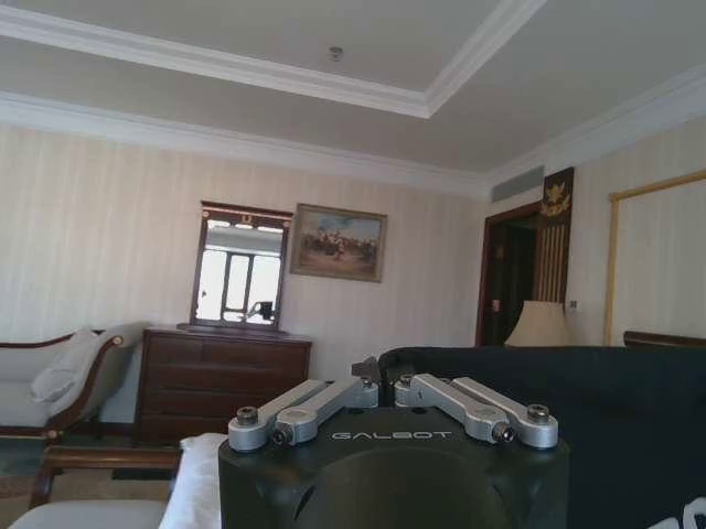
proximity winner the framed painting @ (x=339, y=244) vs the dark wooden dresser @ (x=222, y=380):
The dark wooden dresser
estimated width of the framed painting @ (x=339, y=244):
0.8 m
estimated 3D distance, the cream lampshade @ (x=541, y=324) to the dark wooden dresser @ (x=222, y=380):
2.2 m
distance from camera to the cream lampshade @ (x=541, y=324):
2.6 m
